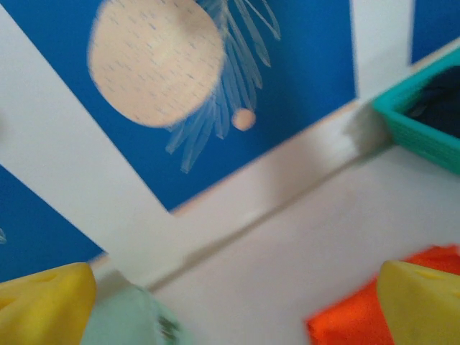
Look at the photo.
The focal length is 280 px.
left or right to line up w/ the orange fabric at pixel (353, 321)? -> Right, that's it.
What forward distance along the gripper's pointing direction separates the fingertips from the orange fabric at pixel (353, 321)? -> It's 17.9 centimetres.
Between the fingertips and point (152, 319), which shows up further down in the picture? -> Point (152, 319) is further down in the picture.
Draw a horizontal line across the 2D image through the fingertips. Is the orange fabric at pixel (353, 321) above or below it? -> The orange fabric at pixel (353, 321) appears below the fingertips in the 2D image.
